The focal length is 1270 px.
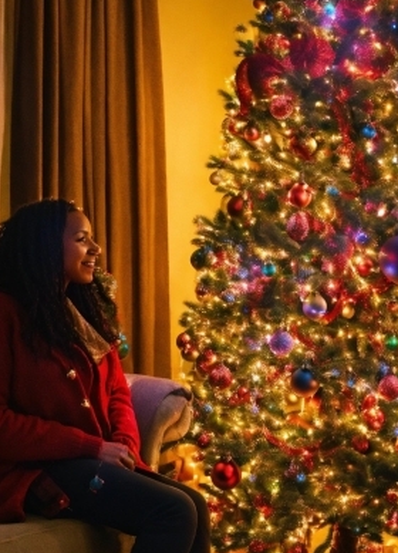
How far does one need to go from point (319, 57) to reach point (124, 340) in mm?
999

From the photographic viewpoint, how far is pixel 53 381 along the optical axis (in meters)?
3.26

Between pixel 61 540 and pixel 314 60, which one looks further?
pixel 314 60

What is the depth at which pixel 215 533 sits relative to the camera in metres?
3.77

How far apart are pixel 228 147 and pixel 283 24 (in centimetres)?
40

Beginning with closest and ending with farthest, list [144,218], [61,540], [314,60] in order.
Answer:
1. [61,540]
2. [314,60]
3. [144,218]

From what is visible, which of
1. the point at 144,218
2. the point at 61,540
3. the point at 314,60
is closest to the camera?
the point at 61,540

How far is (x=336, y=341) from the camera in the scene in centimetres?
371

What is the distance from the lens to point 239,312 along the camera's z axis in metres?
3.80

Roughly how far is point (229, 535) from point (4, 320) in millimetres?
1021

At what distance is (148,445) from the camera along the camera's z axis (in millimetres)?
3602

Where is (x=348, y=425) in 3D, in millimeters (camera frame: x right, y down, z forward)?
(443, 441, 3732)

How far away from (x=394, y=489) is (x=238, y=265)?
0.81m

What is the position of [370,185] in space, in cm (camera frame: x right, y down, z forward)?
(50, -27, 371)

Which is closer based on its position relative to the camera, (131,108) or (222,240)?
(222,240)

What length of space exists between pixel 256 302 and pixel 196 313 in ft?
0.73

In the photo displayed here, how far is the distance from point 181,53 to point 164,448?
1795 millimetres

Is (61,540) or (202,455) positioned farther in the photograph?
(202,455)

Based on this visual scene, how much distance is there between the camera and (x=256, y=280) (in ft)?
12.4

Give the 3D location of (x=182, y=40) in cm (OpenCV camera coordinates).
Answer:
(-6, -90, 489)

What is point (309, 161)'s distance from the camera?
12.3 ft

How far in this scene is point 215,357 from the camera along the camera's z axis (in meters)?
3.83

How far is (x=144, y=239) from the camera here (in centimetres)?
457
